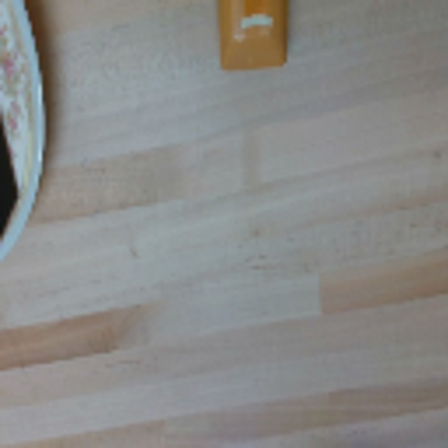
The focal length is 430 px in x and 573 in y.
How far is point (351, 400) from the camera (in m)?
0.442
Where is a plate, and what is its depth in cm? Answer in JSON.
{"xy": [15, 141], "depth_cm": 33.2}
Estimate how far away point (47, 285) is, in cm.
39.0
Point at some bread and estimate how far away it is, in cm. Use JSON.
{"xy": [253, 33], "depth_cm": 29.4}
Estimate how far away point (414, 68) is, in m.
0.325
